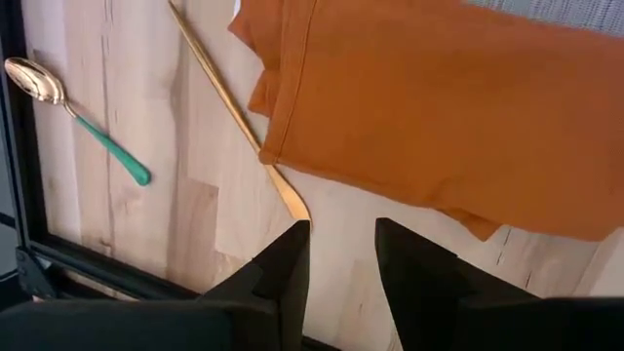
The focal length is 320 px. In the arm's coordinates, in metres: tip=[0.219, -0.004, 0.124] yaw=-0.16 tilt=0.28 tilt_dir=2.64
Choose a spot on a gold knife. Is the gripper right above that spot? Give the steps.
Gold knife: pixel (239, 115)
Where the gripper would land: (373, 167)
Gap right in the picture ≈ -0.109 m
Gap up in the picture ≈ 0.031 m
Picture right, in the arm's axes = (cos(yaw), sin(yaw)) = (cos(-0.16), sin(-0.16)) = (0.987, -0.159)
Picture up, in the arm's axes = (-sin(yaw), cos(yaw)) = (0.159, 0.987)
Move = gap right × picture right + gap up × picture up = -0.109 × (0.987, -0.159) + 0.031 × (0.159, 0.987) = (-0.103, 0.048) m
New position = tip + move = (0.219, -0.004) + (-0.103, 0.048) = (0.116, 0.044) m
Length of the move = √((-0.103)² + 0.048²) = 0.114 m
Lined up (within 0.02 m)? 0.114 ≥ 0.02, so no
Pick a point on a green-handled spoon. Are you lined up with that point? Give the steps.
Green-handled spoon: pixel (72, 110)
Where the gripper would land: (373, 167)
Gap right in the picture ≈ -0.301 m
Gap up in the picture ≈ 0.033 m
Picture right, in the arm's axes = (cos(yaw), sin(yaw)) = (cos(-0.16), sin(-0.16)) = (0.987, -0.159)
Picture up, in the arm's axes = (-sin(yaw), cos(yaw)) = (0.159, 0.987)
Move = gap right × picture right + gap up × picture up = -0.301 × (0.987, -0.159) + 0.033 × (0.159, 0.987) = (-0.292, 0.080) m
New position = tip + move = (0.219, -0.004) + (-0.292, 0.080) = (-0.073, 0.076) m
Length of the move = √((-0.292)² + 0.080²) = 0.303 m
Lined up (within 0.02 m)? 0.303 ≥ 0.02, so no
